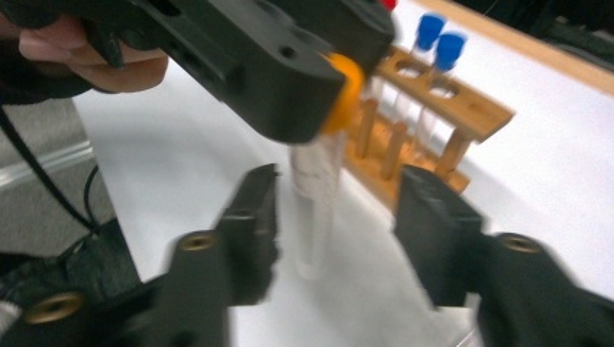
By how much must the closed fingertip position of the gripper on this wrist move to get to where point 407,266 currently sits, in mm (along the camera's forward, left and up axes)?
(113, -64, -61)

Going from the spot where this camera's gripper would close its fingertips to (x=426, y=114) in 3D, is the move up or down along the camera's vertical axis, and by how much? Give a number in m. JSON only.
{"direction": "up", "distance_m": 0.050}

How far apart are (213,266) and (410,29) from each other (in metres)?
0.48

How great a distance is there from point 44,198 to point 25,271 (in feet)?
3.23

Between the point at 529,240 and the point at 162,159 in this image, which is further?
the point at 162,159

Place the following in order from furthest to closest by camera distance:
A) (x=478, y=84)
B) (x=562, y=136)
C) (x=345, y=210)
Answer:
1. (x=478, y=84)
2. (x=562, y=136)
3. (x=345, y=210)

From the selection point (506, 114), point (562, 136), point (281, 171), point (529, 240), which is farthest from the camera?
point (562, 136)

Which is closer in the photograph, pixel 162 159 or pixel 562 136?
pixel 162 159

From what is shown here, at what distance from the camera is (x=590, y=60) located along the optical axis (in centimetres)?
154.3

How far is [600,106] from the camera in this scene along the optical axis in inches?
13.64

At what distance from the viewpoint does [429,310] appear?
206 millimetres

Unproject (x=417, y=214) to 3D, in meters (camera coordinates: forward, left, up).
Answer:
(0.085, -0.030, -0.011)

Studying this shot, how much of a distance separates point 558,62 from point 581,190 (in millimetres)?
261

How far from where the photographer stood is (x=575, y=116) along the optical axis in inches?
13.15

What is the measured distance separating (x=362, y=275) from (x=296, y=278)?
4.7 centimetres

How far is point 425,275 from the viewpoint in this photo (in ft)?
0.27

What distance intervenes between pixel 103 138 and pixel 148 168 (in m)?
0.07

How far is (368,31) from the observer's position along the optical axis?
7.6 cm

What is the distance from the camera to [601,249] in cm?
23.7

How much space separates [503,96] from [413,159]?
0.567 feet

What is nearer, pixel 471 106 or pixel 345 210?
pixel 471 106

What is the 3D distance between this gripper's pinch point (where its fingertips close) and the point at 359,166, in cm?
15.7

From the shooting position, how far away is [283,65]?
2.20 inches

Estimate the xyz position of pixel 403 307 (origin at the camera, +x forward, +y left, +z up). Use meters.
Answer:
(0.207, -0.064, -0.089)

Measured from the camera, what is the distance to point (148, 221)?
0.802 feet

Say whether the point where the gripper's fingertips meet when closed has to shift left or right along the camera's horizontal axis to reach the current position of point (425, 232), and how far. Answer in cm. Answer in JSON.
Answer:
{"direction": "right", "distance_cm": 2.2}

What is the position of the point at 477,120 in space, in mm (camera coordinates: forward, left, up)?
(198, -108, 33)
